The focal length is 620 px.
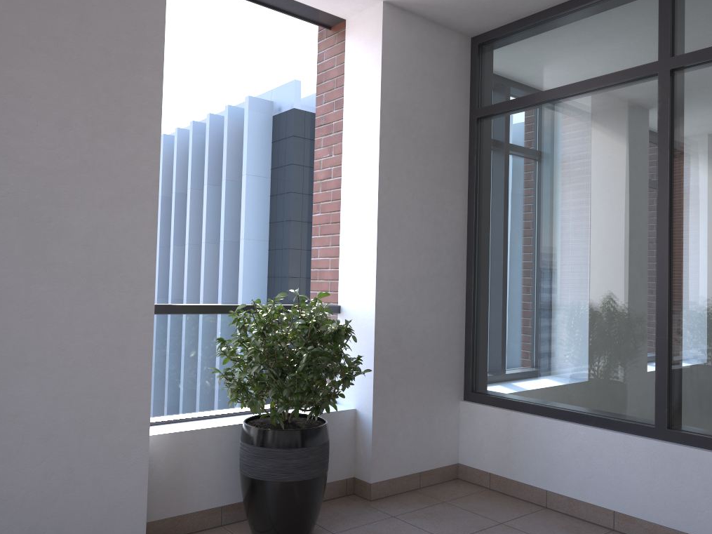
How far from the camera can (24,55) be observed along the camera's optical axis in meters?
2.44

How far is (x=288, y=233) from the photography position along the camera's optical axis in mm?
63723

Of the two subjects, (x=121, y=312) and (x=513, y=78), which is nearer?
(x=121, y=312)

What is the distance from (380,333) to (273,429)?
3.19 ft

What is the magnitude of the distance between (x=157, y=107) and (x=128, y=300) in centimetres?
87

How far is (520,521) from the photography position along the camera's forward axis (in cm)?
330

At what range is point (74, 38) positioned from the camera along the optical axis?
2.56 m

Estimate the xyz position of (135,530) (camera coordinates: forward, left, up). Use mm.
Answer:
(2700, 956, -1145)

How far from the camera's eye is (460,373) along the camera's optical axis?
405cm

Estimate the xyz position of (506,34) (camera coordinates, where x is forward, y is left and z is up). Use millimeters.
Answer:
(3932, -949, 1472)

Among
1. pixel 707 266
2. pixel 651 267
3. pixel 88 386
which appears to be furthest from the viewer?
pixel 651 267

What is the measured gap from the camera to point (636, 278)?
10.6 feet

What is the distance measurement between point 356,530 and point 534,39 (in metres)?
2.99

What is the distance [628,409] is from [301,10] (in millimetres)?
2952

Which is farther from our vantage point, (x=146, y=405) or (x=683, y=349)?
(x=683, y=349)

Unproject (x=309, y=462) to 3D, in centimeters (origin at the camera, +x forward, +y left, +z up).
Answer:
(290, 22, -91)

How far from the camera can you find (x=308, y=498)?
9.53 feet

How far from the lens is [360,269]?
3.70 meters

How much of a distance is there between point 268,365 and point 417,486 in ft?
4.92

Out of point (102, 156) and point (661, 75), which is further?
point (661, 75)

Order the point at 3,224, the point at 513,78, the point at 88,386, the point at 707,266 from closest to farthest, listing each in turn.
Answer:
the point at 3,224 < the point at 88,386 < the point at 707,266 < the point at 513,78

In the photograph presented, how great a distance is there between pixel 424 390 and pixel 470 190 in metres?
1.33

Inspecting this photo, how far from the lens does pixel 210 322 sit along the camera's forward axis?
130 inches
